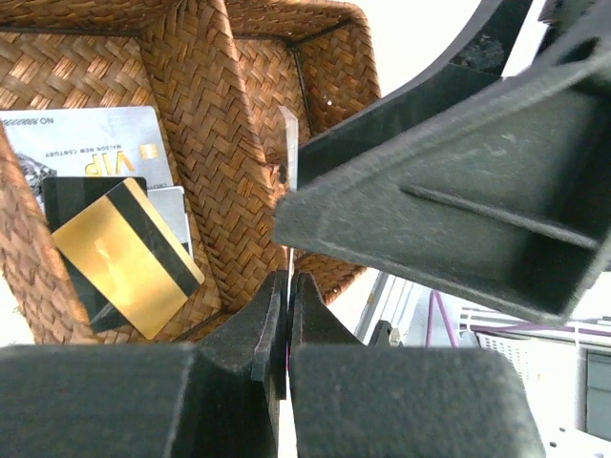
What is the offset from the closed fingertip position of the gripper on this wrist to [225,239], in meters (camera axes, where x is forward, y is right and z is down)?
(0.092, -0.047, -0.015)

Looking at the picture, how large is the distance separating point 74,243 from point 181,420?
192 mm

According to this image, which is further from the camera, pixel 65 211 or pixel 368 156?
pixel 65 211

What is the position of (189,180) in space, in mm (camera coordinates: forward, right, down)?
(240, -77, -34)

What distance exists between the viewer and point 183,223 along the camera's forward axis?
0.242 metres

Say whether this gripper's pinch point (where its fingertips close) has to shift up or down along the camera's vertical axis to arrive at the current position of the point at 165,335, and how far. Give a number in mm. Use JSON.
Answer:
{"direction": "down", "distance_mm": 46}

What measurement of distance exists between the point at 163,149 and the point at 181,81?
4.3cm

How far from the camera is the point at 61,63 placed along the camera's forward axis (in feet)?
0.628

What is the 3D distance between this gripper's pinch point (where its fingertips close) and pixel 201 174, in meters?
0.112

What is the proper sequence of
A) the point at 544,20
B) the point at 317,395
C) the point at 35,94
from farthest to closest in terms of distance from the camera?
the point at 35,94
the point at 544,20
the point at 317,395

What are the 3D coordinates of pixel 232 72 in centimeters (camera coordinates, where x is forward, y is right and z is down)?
(18.7, -3.8, -8.1)

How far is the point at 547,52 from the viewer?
0.088m

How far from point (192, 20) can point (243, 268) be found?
0.142 m

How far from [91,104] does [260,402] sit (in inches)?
8.10

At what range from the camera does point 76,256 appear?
192mm

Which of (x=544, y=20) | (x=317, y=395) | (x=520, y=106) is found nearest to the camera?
(x=317, y=395)

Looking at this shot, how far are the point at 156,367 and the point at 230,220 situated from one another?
201 mm

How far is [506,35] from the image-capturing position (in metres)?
0.136

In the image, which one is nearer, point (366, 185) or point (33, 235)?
point (366, 185)

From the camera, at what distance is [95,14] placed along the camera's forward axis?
184mm

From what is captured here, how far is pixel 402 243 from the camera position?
4.04 inches

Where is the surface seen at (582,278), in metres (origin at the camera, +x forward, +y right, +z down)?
(0.092, 0.068, 0.011)

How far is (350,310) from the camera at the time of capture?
1.357 feet

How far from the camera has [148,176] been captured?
0.224m

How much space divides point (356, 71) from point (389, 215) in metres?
0.241

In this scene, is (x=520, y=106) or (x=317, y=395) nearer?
(x=317, y=395)

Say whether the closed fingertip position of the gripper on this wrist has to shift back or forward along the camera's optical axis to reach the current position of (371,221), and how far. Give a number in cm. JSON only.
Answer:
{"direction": "back", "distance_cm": 4.9}
